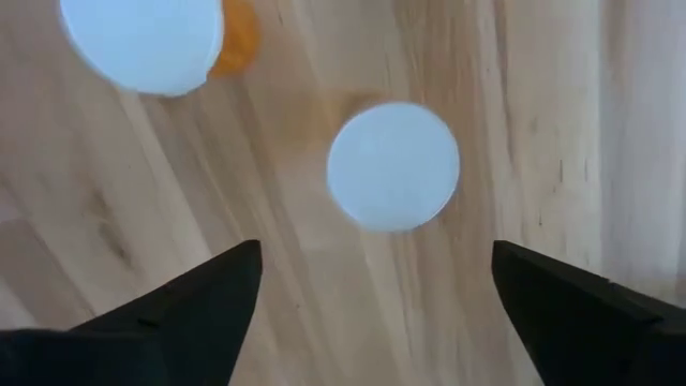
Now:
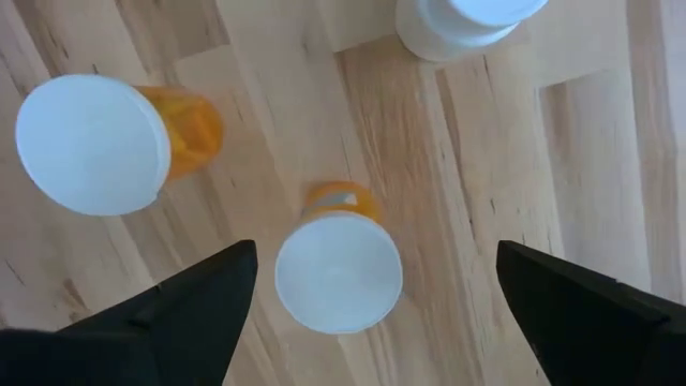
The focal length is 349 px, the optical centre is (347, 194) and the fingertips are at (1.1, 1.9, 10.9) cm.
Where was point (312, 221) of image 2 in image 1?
[365, 110]
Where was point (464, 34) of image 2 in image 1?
out of view
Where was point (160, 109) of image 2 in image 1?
out of view
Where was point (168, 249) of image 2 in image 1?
[199, 160]
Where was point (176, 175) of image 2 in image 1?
[216, 72]
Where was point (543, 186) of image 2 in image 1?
[588, 109]
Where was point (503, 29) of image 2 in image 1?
out of view
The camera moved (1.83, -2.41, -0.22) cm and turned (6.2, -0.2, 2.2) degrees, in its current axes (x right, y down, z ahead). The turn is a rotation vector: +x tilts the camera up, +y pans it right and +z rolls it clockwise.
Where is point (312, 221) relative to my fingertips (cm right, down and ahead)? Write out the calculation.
In image 1: (365, 110)
Lens distortion: small
Without the rotation = (365, 110) rotated by (-6.2, 0.2, -2.2) degrees = (363, 148)
Shift in y = 148 − 221 = -73 px
Pixels from centre = 148 − 194 = -46 px
Depth = (focal length × move down − pixels from centre × move ahead) / shift = (349 × (-2.41) − (-46) × (-0.22)) / (-73) = (-841.09 − 10.12) / (-73) = -851.21 / (-73) = 11.7 cm
Right of the camera = (x − centre x) × depth / focal length = (312 − 347) × 11.7 / 349 = -1.2 cm
Down from the camera = (y − centre y) × depth / focal length = (221 − 194) × 11.7 / 349 = 0.9 cm
Offset = (right, down, depth) − fingertips = (-1.2, 0.9, 11.7) − (1.1, 1.9, 10.9) = (-2.3, -1.0, 0.8) cm
Between the fingers? maybe
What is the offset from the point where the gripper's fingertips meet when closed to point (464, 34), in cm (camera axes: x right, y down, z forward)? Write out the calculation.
In image 1: out of view, so can't triangulate
Depth by eye ≈ 10.6 cm
Right of the camera = (x − centre x) × depth / focal length = (464 − 347) × 10.6 / 349 = 3.6 cm
Down from the camera = (y − centre y) × depth / focal length = (34 − 194) × 10.6 / 349 = -4.9 cm
Offset = (right, down, depth) − fingertips = (3.6, -4.9, 10.6) − (1.1, 1.9, 10.9) = (2.5, -6.8, -0.3) cm
Between the fingers? no
